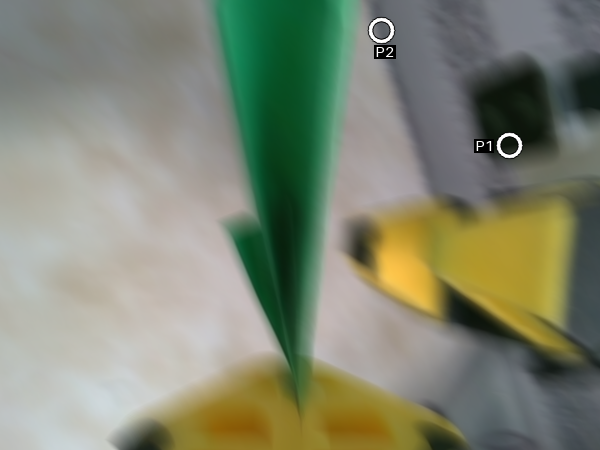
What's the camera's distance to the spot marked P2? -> 0.59 metres
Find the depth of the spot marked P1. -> 0.20 metres
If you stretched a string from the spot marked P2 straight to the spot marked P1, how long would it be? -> 0.46 metres
